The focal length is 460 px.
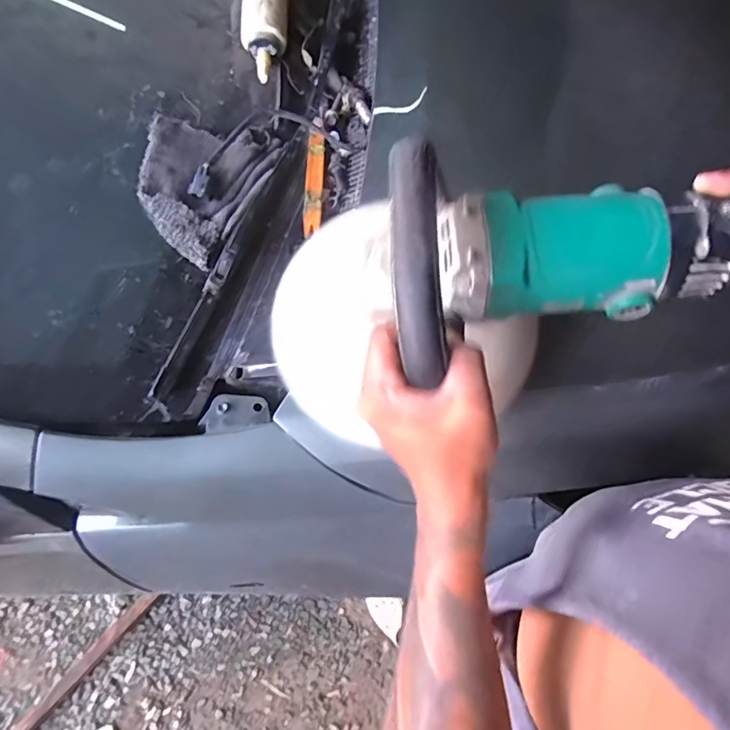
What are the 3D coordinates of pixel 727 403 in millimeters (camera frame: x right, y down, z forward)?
(354, 37, 445)

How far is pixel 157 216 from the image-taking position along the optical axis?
18.84 inches

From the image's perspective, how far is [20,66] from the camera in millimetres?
472

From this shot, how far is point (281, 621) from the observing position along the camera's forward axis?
3.992 ft

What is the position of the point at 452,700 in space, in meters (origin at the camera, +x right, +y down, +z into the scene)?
(0.049, 0.189, 0.256)

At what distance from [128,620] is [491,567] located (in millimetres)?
1102

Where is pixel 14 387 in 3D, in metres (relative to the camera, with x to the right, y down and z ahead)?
(-0.315, 0.020, 0.409)

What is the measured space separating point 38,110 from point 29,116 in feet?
0.04

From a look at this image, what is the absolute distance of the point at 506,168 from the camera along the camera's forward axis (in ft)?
2.79

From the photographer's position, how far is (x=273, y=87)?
58.0 cm

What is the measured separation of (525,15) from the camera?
2.068 feet

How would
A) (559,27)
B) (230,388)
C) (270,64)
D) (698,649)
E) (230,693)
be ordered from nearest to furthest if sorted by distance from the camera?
(698,649) < (230,388) < (270,64) < (559,27) < (230,693)

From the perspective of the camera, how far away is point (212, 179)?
51.5cm

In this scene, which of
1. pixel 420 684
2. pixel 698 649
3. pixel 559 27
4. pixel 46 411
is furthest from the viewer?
pixel 559 27

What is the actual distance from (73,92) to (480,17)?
1.801 ft

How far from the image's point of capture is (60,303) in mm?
437

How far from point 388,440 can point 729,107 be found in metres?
0.79

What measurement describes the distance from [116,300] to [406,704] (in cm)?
42.4

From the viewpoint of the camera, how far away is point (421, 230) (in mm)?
261

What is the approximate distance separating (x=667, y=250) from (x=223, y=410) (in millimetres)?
404

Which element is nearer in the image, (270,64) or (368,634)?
(270,64)

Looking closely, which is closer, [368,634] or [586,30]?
[586,30]

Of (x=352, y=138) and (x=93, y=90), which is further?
(x=352, y=138)
